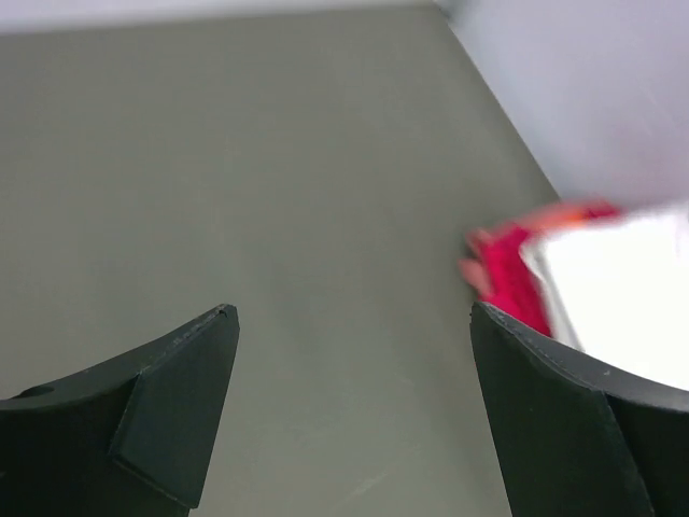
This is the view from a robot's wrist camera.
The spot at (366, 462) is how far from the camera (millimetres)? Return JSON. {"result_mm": 362}
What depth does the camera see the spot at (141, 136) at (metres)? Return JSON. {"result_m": 0.390}
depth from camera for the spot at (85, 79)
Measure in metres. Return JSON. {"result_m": 0.390}
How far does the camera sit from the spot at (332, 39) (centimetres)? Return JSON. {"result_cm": 52.1}
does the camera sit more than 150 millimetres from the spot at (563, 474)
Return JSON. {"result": false}
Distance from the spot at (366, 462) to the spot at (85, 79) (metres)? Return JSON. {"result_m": 0.434}
